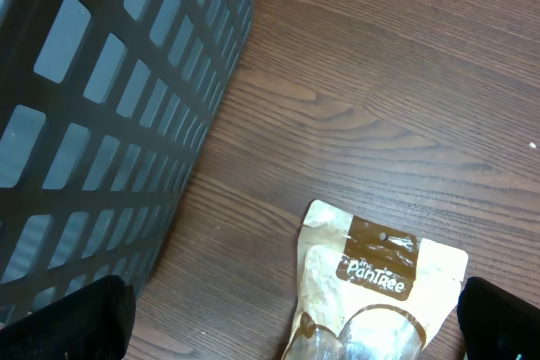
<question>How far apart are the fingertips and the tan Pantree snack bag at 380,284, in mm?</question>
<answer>The fingertips are 230 mm from the tan Pantree snack bag at 380,284.</answer>
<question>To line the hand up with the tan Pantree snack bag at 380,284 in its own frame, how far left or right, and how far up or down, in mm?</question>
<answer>To line the gripper up with the tan Pantree snack bag at 380,284 in its own frame, it should move 88 mm to the right and 145 mm down.</answer>
